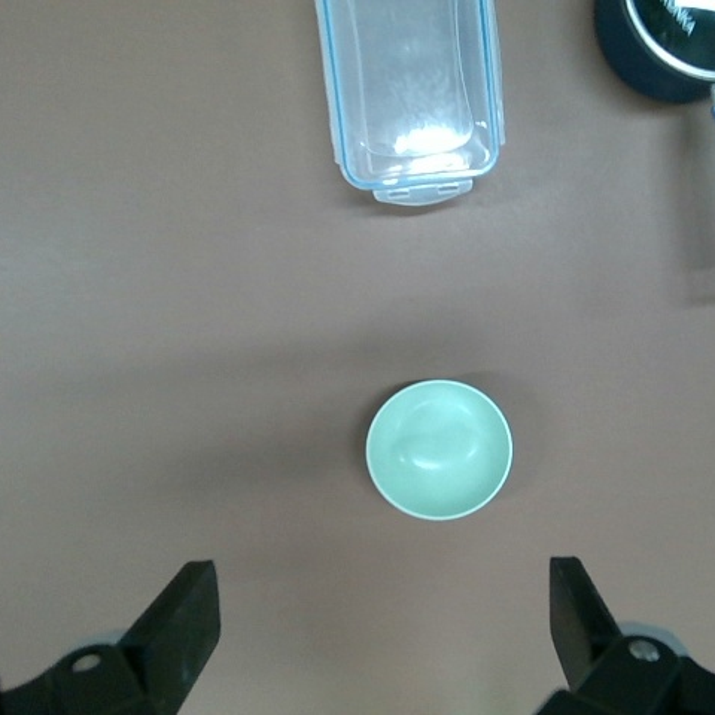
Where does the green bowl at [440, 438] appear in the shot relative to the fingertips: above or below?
above

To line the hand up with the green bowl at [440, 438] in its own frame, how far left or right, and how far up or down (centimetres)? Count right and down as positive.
(3.2, 6.6)

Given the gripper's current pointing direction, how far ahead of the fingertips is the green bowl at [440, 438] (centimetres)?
40.5

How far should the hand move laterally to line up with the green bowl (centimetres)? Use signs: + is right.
3.2

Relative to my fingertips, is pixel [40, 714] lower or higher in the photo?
lower

